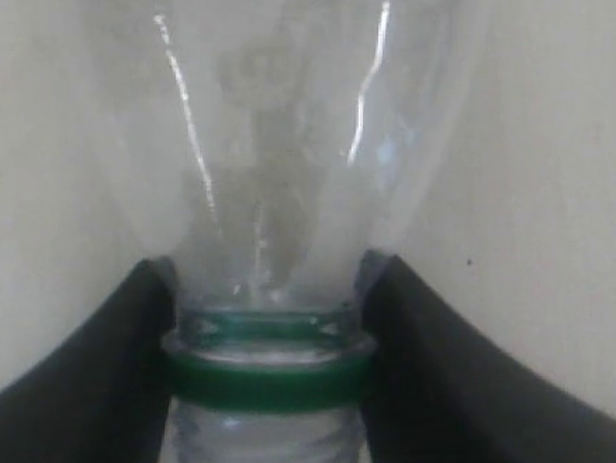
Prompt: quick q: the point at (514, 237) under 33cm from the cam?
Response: yes

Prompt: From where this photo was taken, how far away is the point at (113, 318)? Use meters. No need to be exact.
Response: approx. 0.10m

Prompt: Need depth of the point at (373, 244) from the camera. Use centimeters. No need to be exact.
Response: approx. 14cm

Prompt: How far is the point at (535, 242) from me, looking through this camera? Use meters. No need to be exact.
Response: approx. 0.15m

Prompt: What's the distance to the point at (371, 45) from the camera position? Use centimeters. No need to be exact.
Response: approx. 14cm

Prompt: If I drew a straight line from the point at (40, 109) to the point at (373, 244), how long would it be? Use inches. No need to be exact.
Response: approx. 3in

